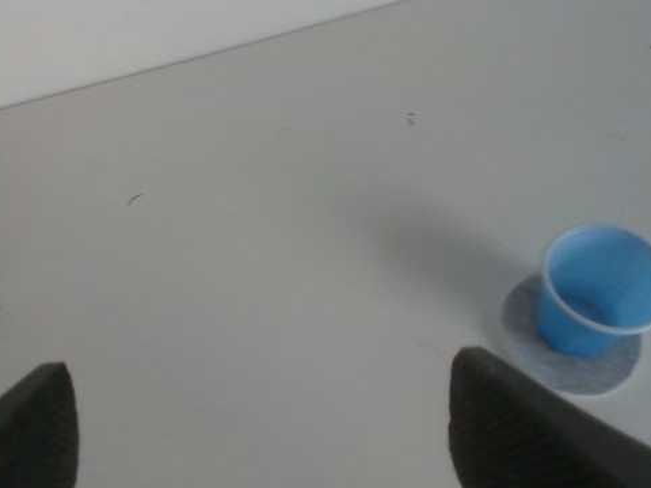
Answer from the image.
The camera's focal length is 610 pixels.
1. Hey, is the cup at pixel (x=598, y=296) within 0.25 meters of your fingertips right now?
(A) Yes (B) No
B
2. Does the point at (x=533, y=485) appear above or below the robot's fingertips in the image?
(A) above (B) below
B
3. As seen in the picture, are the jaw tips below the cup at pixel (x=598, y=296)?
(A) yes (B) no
A
